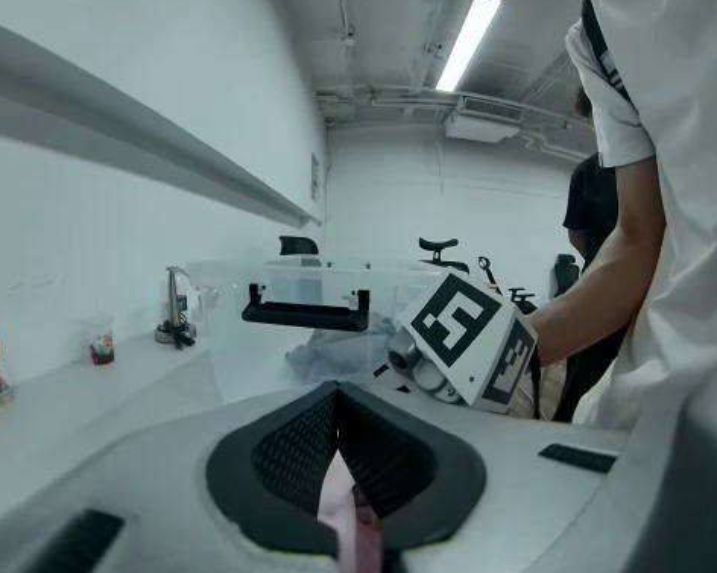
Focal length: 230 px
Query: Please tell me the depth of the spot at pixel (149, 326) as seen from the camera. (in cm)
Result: 64.5 cm
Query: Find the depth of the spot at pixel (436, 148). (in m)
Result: 2.921 m
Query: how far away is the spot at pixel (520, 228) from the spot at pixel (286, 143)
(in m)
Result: 3.356 m
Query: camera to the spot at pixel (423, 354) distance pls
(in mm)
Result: 166 mm
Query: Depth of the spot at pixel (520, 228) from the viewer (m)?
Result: 3.045 m
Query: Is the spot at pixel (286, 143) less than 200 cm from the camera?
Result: Yes
